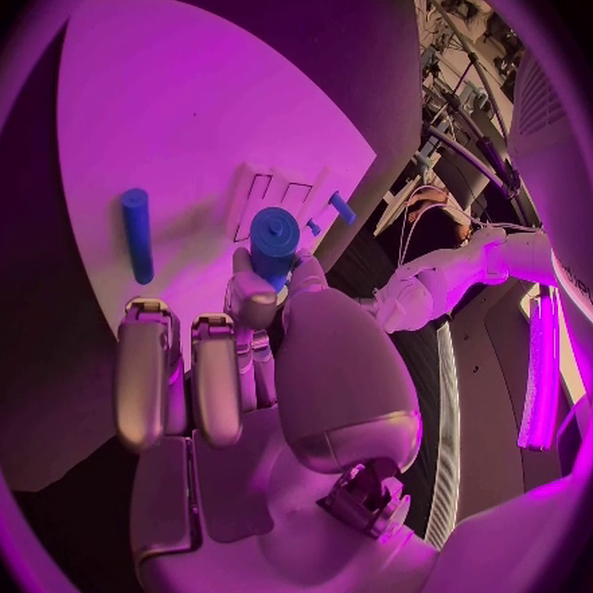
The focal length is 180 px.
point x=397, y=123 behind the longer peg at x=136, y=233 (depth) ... 7.0 in
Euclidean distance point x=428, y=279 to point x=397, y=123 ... 9.9 in
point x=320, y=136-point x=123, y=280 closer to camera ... point x=123, y=280
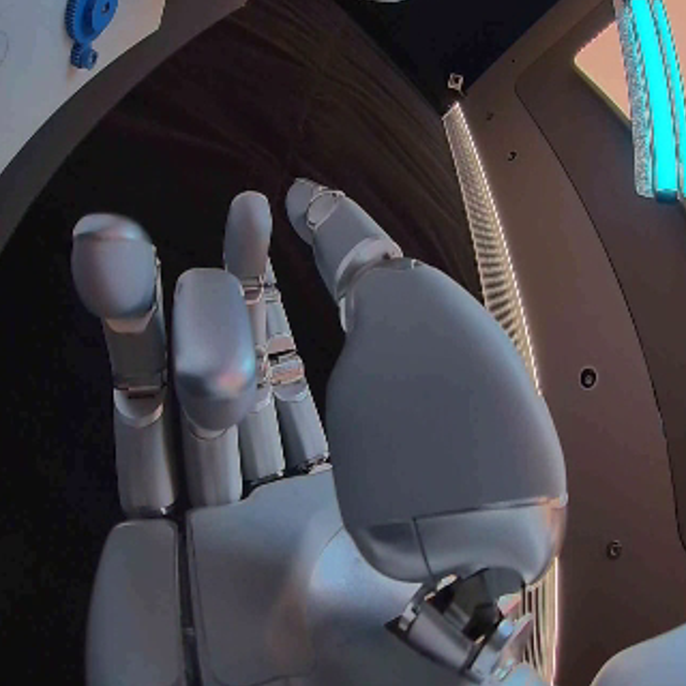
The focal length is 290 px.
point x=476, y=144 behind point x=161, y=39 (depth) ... 75.7 in
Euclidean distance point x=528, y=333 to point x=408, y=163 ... 44.2 in
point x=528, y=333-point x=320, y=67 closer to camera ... point x=320, y=67
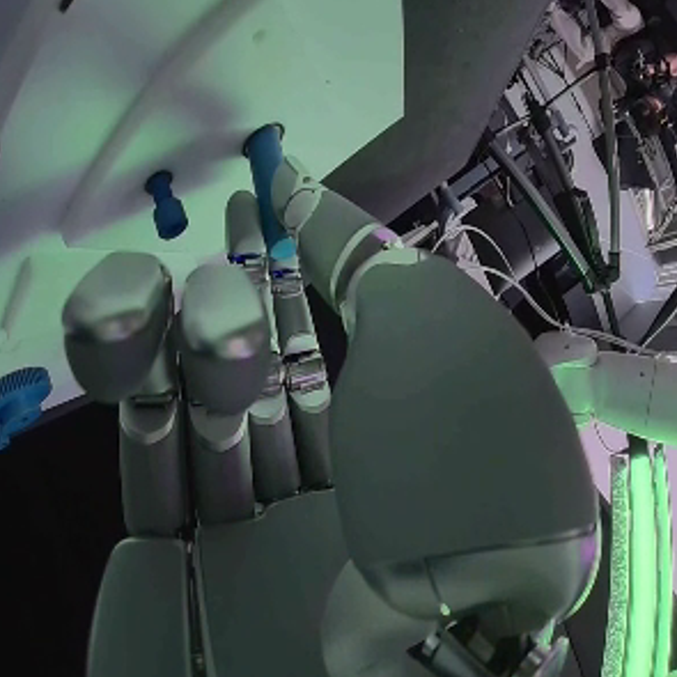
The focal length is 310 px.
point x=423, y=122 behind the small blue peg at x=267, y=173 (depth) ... 5.2 in
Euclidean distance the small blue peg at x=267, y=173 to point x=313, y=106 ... 1.9 in
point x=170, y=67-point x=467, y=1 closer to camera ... point x=170, y=67
